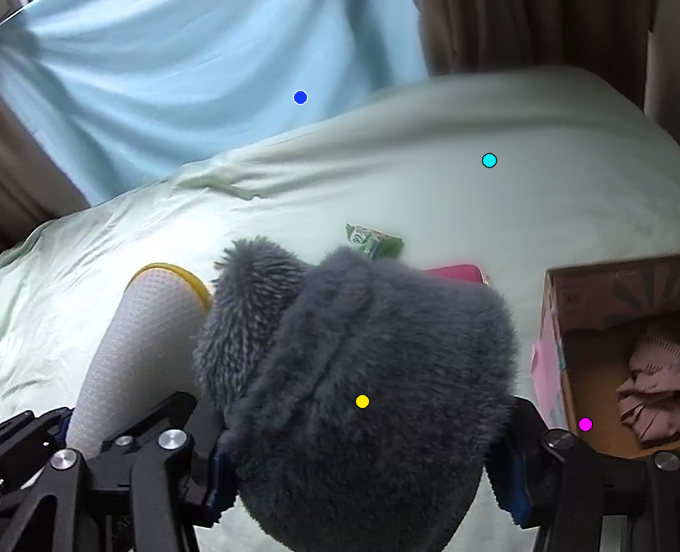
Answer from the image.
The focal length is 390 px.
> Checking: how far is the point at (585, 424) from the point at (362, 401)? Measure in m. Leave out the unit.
0.278
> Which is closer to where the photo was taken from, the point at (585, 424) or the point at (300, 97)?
point at (585, 424)
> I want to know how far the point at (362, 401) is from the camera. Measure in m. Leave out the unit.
0.078
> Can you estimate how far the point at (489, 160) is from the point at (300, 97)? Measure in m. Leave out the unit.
0.534
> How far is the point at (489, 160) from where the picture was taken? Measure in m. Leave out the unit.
0.488
